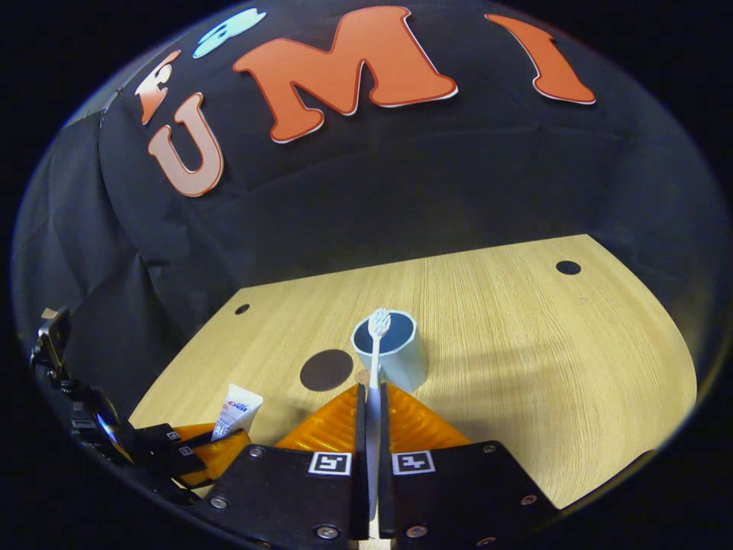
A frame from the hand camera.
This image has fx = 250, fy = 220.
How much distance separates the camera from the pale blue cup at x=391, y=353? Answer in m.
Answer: 0.206
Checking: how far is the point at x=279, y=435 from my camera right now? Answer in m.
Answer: 0.227
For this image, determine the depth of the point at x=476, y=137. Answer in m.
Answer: 0.338
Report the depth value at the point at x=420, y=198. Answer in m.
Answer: 0.456
